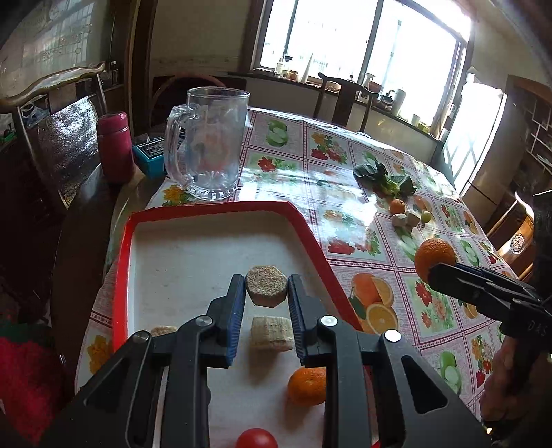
Give the depth of the tan hexagonal block at (266, 285) relative to the camera. Report lengths in centimeters. Round it.

11 cm.

How far from the camera would you say the dark wooden chair at (342, 98) is? Report lengths in centimeters. Round it.

123 cm.

Estimate the true distance between the spot at (437, 210) and the red tray at (300, 225). Report lengths in centimeters. Round it.

44 cm.

What's the range from the camera to the red tray at (300, 225)? Report lengths in centimeters. Round it.

26 cm.

